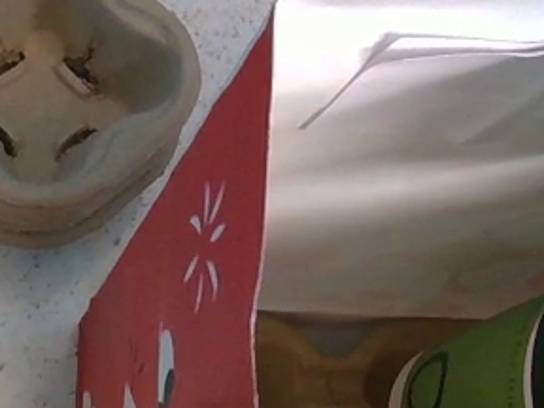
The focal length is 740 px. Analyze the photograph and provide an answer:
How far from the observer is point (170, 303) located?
0.13 metres

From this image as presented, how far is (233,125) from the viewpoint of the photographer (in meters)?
0.11

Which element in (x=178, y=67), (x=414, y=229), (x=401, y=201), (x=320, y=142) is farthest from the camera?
(x=178, y=67)

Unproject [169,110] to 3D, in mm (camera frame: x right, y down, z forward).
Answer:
(-39, -35, 273)

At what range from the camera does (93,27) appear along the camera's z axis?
0.963ft

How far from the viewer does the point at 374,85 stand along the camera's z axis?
0.14 m

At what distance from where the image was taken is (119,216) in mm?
353

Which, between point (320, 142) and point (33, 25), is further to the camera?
point (33, 25)

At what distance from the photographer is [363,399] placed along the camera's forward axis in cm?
31.5

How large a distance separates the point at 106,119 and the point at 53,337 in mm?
102

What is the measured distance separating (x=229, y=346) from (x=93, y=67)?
23.4 cm

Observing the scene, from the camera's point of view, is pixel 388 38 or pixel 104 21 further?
pixel 104 21

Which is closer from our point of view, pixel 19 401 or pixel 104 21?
pixel 104 21

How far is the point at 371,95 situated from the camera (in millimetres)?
140

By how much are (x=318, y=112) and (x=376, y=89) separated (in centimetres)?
1.3

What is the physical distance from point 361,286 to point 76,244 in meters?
0.14

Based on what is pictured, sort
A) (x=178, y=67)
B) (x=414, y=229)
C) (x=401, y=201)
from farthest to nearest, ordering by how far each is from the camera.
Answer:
1. (x=178, y=67)
2. (x=414, y=229)
3. (x=401, y=201)

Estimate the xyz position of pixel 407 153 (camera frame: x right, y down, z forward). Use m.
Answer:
(0.030, -0.011, 0.169)

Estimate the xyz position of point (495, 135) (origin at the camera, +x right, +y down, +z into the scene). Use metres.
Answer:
(0.047, -0.015, 0.160)

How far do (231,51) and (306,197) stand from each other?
228 mm

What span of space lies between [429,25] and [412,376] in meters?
0.19

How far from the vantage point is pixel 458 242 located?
0.777 feet

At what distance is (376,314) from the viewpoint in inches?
12.49
